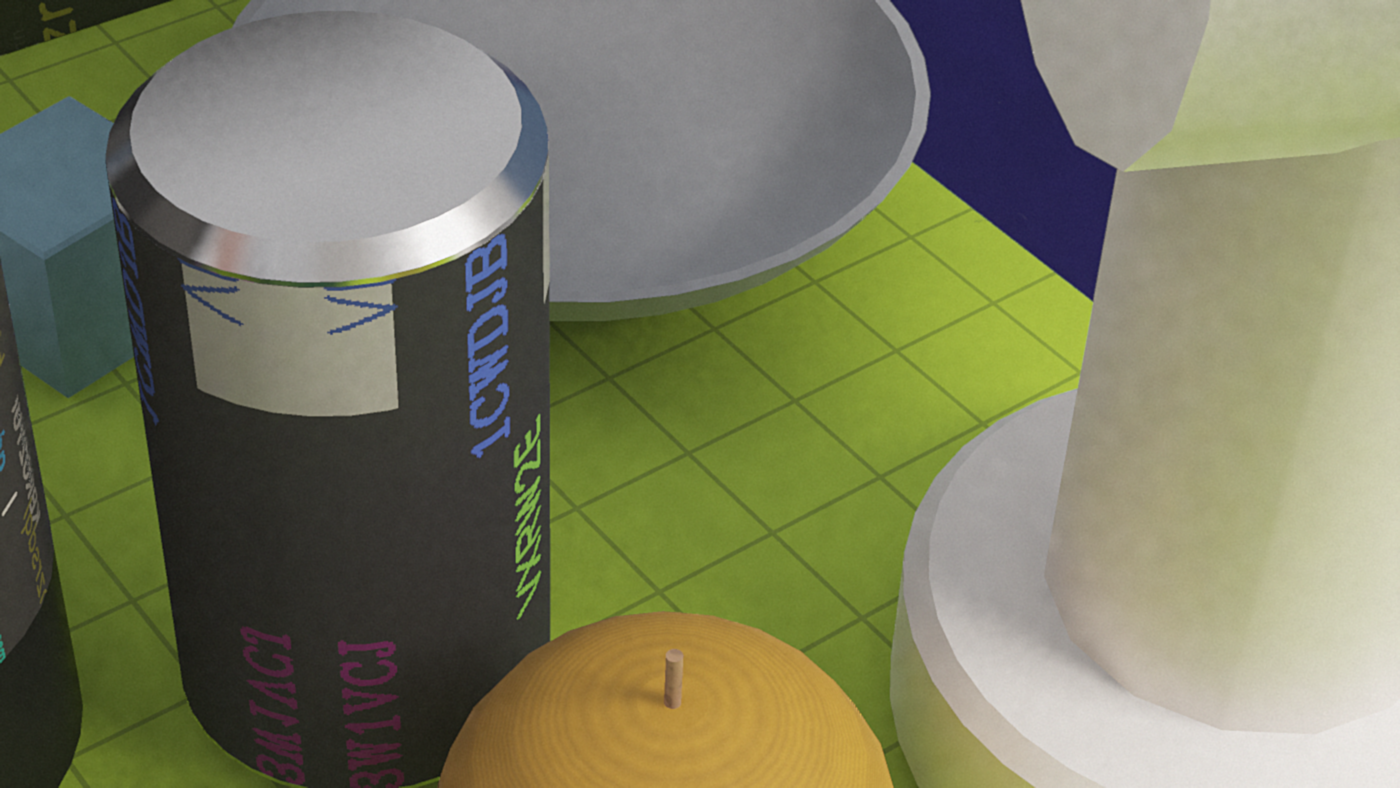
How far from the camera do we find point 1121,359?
0.392 meters

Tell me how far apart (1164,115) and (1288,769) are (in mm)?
137

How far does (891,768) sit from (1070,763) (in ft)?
0.165

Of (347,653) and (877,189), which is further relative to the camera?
(877,189)

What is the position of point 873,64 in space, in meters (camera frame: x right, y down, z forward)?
(0.039, -0.073, 0.575)

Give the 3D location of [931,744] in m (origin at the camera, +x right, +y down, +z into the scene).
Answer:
(0.039, 0.059, 0.438)

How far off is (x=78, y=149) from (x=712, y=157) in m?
0.141

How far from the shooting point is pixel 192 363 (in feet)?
1.257

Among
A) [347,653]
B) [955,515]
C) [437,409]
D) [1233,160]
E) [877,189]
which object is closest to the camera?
[1233,160]

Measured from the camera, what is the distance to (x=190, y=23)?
2.023ft

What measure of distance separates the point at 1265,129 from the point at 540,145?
114 mm

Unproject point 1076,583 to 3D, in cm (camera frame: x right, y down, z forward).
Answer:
(6.2, 3.1, 42.6)

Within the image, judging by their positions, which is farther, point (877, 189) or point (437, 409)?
point (877, 189)

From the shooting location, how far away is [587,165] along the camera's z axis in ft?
1.885

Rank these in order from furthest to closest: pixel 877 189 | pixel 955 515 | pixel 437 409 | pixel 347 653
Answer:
pixel 877 189 > pixel 955 515 > pixel 347 653 > pixel 437 409

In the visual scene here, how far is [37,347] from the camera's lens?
0.514 meters

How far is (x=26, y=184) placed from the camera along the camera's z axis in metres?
0.509

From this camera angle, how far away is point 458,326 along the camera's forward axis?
38.0 cm

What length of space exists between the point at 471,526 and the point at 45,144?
0.161m

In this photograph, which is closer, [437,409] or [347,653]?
[437,409]

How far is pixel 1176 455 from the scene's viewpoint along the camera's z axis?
1.278 feet

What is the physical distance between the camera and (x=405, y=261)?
36.8 cm

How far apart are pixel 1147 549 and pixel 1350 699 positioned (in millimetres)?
44
